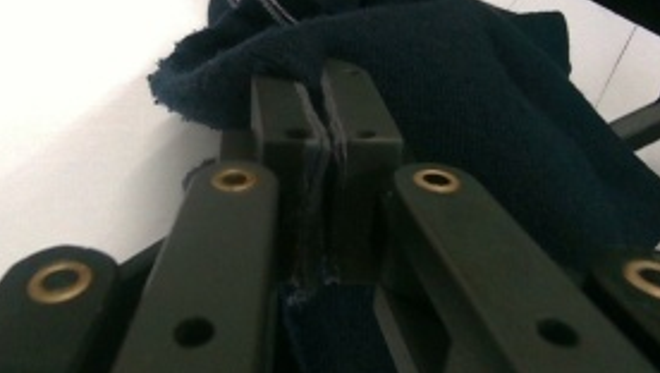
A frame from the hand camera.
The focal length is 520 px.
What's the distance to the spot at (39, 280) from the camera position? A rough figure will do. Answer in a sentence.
The camera sees the spot at (39, 280) at a depth of 0.06 m.

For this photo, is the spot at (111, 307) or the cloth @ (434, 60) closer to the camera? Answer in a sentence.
Of the cloth @ (434, 60) and the spot at (111, 307), the one nearer the lens is the spot at (111, 307).

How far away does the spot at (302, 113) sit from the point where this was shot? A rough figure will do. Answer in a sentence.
The depth of the spot at (302, 113) is 0.10 m.

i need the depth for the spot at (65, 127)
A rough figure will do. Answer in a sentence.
The spot at (65, 127) has a depth from the camera of 0.24 m.

